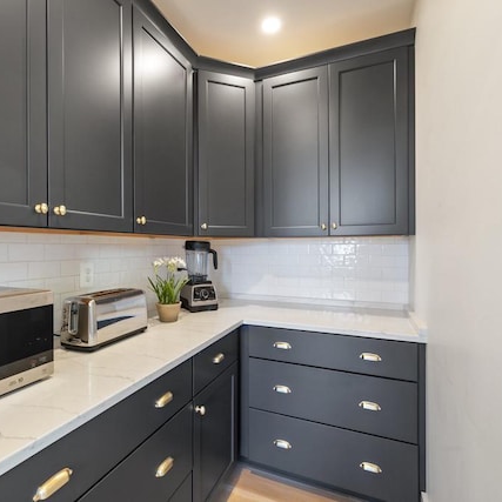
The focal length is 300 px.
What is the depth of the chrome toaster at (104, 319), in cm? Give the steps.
Opposite edges: (61, 325), (147, 313)
True span ≈ 36.1 cm
Span in pixels = sqrt((147 - 61)^2 + (325 - 313)^2) = 87 px
Distance = focal length * true span / span in pixels = 300 * 36.1 / 87 = 124.5 cm
